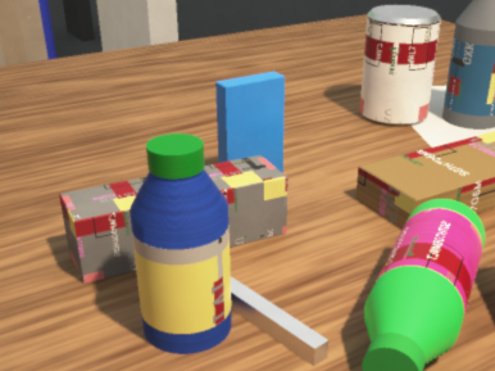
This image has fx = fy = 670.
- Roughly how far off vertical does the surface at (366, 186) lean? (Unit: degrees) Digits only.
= 0
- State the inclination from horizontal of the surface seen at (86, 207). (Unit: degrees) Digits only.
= 0
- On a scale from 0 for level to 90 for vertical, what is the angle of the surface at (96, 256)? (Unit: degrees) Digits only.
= 90
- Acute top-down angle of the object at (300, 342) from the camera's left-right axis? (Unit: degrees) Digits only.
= 50
